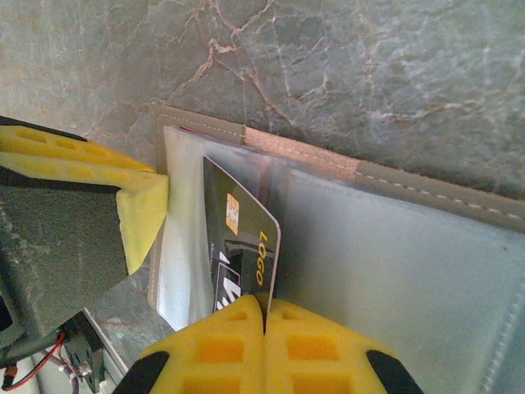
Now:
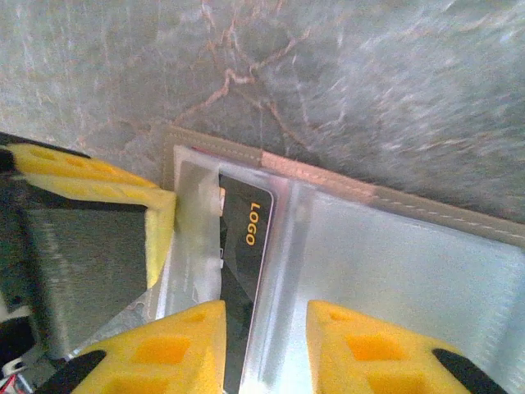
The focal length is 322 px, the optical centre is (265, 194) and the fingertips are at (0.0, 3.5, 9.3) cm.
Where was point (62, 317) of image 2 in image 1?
[31, 298]
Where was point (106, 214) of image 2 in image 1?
[70, 194]
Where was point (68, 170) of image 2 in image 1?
[53, 151]
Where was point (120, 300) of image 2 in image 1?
[98, 285]
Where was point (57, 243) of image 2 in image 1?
[12, 222]
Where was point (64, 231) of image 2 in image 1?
[18, 210]
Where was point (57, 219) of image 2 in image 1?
[10, 197]
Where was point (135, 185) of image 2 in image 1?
[124, 167]
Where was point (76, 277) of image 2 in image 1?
[41, 259]
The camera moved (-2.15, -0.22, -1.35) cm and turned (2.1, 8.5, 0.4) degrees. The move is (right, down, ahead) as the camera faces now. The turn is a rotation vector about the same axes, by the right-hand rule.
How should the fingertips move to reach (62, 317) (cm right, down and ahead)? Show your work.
Match in image 1: (31, 298)
Lens distortion: small
Without the rotation = (31, 298) rotated by (-2.1, -8.5, -0.4) degrees = (-55, 328)
Shift in x = -55 - 62 = -117 px
Pixels from centre = -55 - 265 = -320 px
Depth = (focal length · move right - pixels from centre · move ahead) / shift = (322 · (-2.15) - (-320) · (-1.35)) / (-117) = (-692.3 - 432) / (-117) = -1124.3 / (-117) = 9.6 cm
Right of the camera = (x - centre x) · depth / focal length = (62 - 265) · 9.6 / 322 = -6.1 cm
Down from the camera = (y - centre y) · depth / focal length = (317 - 194) · 9.6 / 322 = 3.7 cm
From the fingertips = (right, down, depth) - fingertips = (-6.1, 3.7, 9.6) - (0.0, 3.5, 9.3) = (-6.1, 0.2, 0.3) cm
If I closed now, would that point be between the fingertips? no
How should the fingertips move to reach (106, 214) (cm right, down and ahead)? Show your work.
Match in image 1: (70, 194)
Lens distortion: small
Without the rotation = (70, 194) rotated by (-2.1, -8.5, -0.4) degrees = (-2, 208)
Shift in x = -2 - 106 = -108 px
Pixels from centre = -2 - 265 = -267 px
Depth = (focal length · move right - pixels from centre · move ahead) / shift = (322 · (-2.15) - (-267) · (-1.35)) / (-108) = (-692.3 - 360.45) / (-108) = -1052.75 / (-108) = 9.7 cm
Right of the camera = (x - centre x) · depth / focal length = (106 - 265) · 9.7 / 322 = -4.8 cm
Down from the camera = (y - centre y) · depth / focal length = (214 - 194) · 9.7 / 322 = 0.6 cm
From the fingertips = (right, down, depth) - fingertips = (-4.8, 0.6, 9.7) - (0.0, 3.5, 9.3) = (-4.8, -2.9, 0.4) cm
If I closed now, would that point be between the fingertips? no
